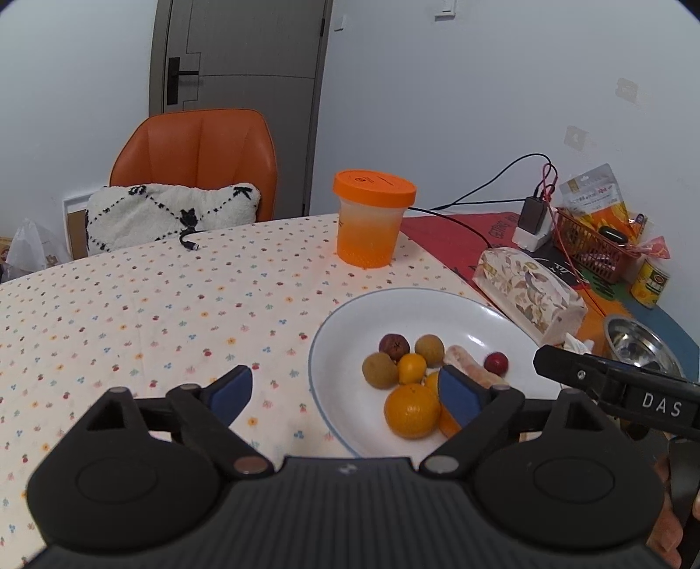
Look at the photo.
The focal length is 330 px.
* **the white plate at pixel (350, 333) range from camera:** 264 mm.
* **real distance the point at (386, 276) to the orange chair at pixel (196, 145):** 678 mm.
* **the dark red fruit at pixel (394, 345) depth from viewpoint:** 256 mm.
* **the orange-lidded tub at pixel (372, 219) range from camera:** 368 mm.
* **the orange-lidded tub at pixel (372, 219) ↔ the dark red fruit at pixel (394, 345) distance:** 168 mm.
